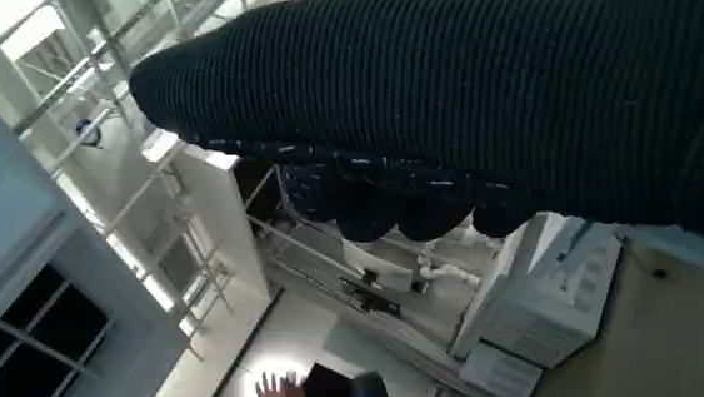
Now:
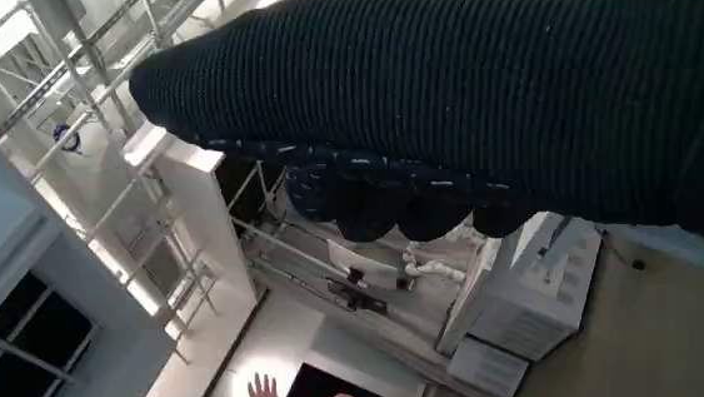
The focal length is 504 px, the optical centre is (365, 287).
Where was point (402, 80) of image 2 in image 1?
moved
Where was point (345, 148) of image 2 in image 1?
on the gripper
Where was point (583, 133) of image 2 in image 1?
on the gripper
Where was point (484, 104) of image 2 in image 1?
on the gripper
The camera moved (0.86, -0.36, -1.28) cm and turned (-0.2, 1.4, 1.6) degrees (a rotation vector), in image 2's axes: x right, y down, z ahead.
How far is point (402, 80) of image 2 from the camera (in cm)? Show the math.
Same point in image 1: it moved, so can't triangulate
Depth by eye ≈ 7.8 cm
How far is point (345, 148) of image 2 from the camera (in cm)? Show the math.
Same point in image 1: it moves with the camera, so can't triangulate
Depth by eye ≈ 8.6 cm
